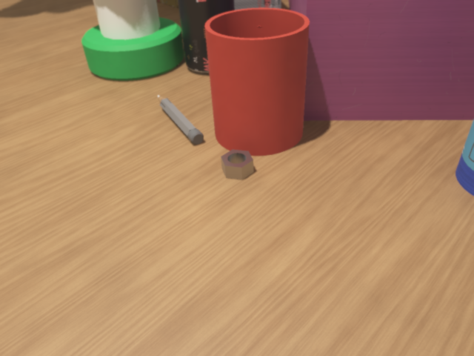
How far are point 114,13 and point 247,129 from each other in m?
0.203

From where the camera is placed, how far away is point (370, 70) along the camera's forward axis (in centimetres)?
29.2

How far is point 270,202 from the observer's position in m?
0.244

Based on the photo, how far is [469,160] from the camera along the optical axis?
23.8 centimetres

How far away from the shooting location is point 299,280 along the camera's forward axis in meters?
0.197

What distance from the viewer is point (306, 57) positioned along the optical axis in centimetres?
26.3

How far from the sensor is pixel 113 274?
0.675ft

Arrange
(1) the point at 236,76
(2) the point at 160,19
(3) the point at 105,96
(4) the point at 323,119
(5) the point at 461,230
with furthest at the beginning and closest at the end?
(2) the point at 160,19, (3) the point at 105,96, (4) the point at 323,119, (1) the point at 236,76, (5) the point at 461,230

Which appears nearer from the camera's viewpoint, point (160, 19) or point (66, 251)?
point (66, 251)

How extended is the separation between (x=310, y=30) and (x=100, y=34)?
0.234 m

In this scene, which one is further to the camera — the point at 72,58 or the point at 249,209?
the point at 72,58

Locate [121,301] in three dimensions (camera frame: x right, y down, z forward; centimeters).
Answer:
(-5.5, 5.9, 19.2)

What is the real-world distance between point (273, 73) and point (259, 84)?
11mm

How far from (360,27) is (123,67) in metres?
0.224

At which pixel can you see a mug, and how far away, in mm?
[258, 78], 249 mm

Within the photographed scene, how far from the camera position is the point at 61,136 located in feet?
1.048

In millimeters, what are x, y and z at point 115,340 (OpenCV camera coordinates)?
(-53, 71, 176)

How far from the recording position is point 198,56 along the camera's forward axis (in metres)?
0.389
